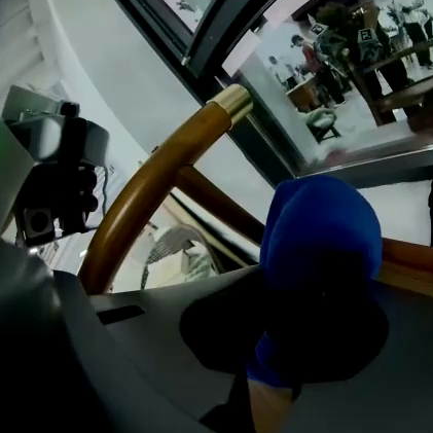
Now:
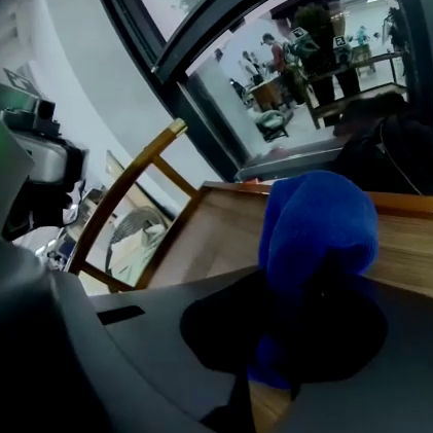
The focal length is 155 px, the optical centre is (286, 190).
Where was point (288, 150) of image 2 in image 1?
[352, 153]
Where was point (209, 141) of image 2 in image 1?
[258, 145]
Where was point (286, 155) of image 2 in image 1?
[352, 160]
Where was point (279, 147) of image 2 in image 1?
[338, 150]
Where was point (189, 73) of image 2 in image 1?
[227, 67]
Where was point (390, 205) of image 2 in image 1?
moved
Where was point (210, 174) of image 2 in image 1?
[261, 185]
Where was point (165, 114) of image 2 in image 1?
hidden
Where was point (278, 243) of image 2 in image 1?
on the gripper
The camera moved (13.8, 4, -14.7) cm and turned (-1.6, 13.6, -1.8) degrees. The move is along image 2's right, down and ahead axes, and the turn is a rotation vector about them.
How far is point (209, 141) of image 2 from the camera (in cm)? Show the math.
Same point in image 1: (258, 145)
Lens distortion: too large to triangulate
Estimated depth ≈ 71.4 cm
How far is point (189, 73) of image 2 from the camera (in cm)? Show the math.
Same point in image 1: (227, 67)
Lens distortion: too large to triangulate
Estimated depth ≈ 58.9 cm
